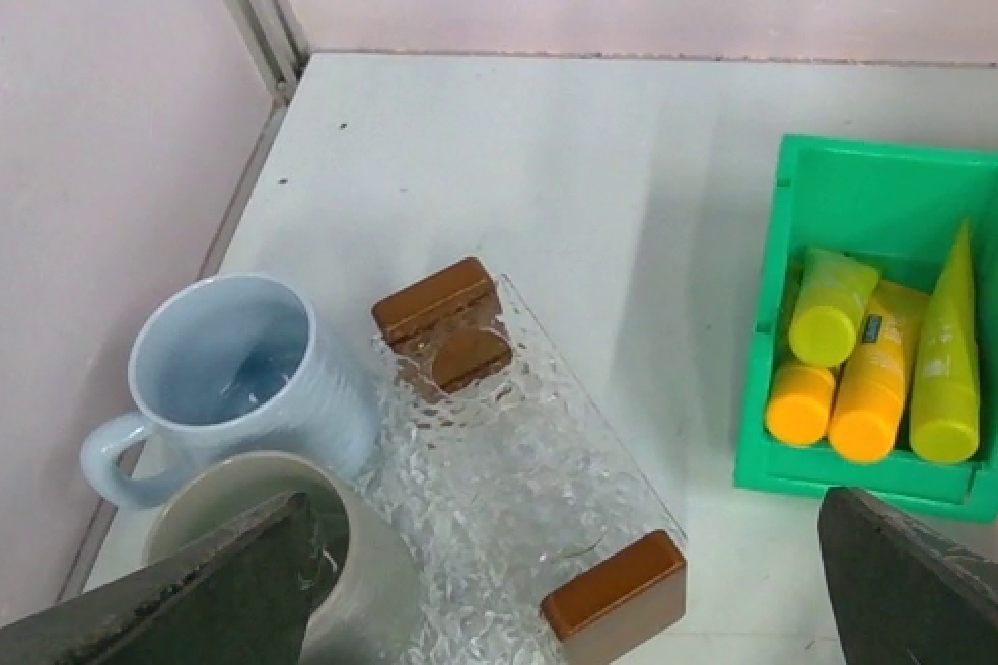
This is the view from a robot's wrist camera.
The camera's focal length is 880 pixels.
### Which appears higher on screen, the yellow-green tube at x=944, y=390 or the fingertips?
The yellow-green tube at x=944, y=390.

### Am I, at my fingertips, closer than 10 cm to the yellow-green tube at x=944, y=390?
No.

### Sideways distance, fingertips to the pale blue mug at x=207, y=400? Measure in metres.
Left: 0.19 m.

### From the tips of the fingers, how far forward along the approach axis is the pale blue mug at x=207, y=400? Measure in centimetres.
About 22 cm.

